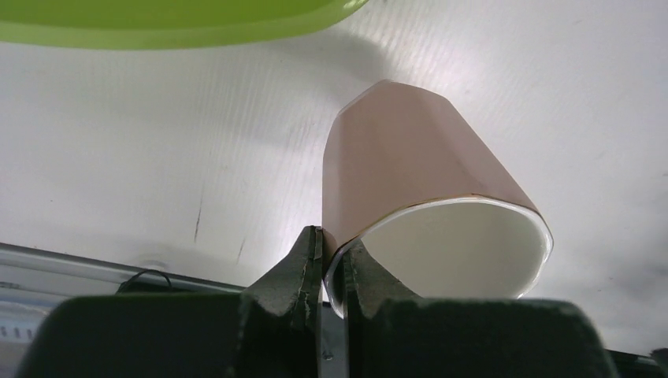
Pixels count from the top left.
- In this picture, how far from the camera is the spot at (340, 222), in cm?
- Somewhere near 11.7 centimetres.
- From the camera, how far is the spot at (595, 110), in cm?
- The spot at (595, 110) sits about 26.5 centimetres away.
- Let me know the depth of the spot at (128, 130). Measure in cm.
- The camera is 24.3 centimetres from the spot at (128, 130).
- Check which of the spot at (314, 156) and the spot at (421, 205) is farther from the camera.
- It's the spot at (314, 156).
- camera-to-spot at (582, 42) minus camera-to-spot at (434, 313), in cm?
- Depth difference is 20.5 centimetres.
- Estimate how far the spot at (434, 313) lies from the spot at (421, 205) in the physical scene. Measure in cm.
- Approximately 7.3 centimetres.
